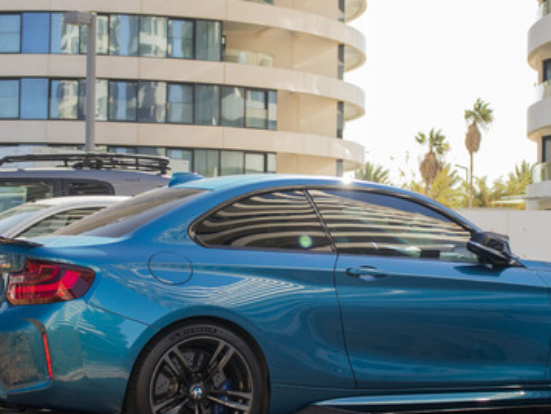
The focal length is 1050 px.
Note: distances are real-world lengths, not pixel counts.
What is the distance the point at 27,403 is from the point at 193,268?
1100 mm

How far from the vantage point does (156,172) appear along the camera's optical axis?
13.7 m

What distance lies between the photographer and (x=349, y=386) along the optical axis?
19.7 feet

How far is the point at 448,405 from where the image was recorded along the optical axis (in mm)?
6277

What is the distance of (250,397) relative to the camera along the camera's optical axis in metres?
5.74

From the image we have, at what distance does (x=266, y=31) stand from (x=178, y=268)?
47119 millimetres

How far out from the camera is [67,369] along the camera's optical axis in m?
5.37

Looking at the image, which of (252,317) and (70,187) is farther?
(70,187)

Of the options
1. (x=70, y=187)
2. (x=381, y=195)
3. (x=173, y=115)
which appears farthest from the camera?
(x=173, y=115)

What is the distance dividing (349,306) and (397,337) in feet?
1.21

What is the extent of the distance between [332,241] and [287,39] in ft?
158

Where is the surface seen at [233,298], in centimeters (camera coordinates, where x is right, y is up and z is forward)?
(-22, -50, 572)

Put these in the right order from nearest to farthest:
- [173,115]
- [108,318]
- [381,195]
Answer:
[108,318] < [381,195] < [173,115]

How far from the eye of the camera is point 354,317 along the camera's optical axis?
236 inches

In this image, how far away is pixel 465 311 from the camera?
6.30m

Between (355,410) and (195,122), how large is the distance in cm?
4343

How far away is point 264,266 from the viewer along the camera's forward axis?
232 inches

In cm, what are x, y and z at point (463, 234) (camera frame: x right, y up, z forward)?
(120, -17, 666)

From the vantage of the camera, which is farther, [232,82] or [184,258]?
[232,82]

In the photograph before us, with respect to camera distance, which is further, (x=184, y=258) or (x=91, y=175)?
(x=91, y=175)

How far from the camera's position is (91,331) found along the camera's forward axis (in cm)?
541

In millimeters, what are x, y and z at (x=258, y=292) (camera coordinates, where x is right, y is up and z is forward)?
(-92, -471, 5799)

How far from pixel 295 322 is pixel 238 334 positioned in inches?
12.8
